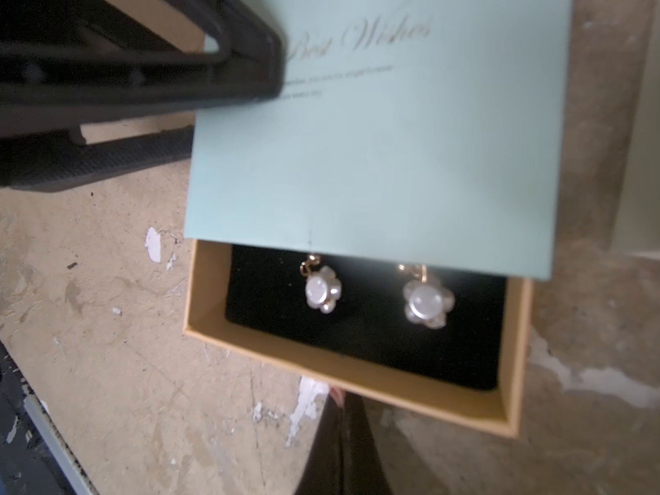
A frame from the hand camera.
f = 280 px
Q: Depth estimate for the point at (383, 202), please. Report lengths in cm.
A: It's roughly 6.4 centimetres from the lens.
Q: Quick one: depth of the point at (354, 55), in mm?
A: That's 68 millimetres.
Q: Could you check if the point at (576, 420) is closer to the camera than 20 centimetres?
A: Yes.
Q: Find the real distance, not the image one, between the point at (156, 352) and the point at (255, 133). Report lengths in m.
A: I get 0.119 metres.
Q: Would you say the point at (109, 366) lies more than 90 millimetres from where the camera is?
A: Yes.
